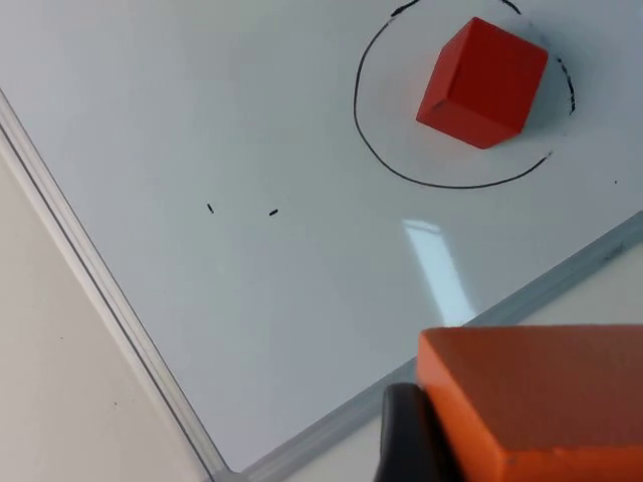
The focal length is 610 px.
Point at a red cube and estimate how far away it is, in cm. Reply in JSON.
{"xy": [487, 72], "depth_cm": 34.5}
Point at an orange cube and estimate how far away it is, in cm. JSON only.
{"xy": [539, 404], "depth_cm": 8.7}
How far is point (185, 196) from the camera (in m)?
0.370
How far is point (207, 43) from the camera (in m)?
0.378
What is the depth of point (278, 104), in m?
0.382
